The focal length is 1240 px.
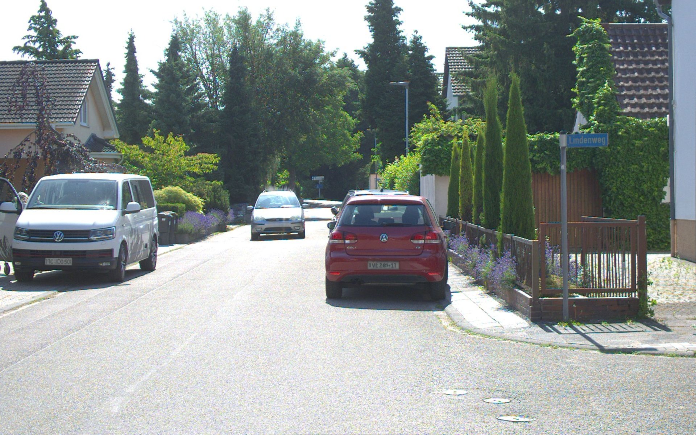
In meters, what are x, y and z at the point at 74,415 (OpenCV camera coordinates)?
(-1.92, 1.42, 8.79)

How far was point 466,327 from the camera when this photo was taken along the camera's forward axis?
48.2 ft

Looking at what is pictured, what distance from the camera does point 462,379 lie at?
33.8 feet

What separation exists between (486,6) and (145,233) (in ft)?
116

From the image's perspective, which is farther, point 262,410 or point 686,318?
point 686,318

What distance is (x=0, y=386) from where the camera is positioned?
10.3 m

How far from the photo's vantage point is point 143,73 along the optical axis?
60.3m

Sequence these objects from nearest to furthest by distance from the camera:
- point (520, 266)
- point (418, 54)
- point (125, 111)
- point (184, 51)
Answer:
point (520, 266) → point (125, 111) → point (184, 51) → point (418, 54)

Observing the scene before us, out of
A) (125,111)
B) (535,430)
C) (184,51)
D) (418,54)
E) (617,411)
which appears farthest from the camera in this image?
(418,54)

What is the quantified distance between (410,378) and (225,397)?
1801mm

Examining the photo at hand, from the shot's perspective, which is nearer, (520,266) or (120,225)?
(520,266)

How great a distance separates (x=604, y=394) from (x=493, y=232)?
10.4 meters

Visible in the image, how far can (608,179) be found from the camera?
96.1 ft

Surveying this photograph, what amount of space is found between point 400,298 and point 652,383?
819 centimetres

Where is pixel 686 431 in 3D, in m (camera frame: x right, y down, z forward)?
(2.19, 1.39, 7.98)

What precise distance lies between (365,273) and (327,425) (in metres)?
9.05

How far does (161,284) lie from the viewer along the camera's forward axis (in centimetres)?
2078

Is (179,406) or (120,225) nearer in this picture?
(179,406)

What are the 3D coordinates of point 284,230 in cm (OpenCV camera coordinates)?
(-194, 53, 3889)

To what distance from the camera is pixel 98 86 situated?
151 ft

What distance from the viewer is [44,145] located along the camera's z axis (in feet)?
146

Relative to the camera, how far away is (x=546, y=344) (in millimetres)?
12779

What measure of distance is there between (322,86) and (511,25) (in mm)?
14526
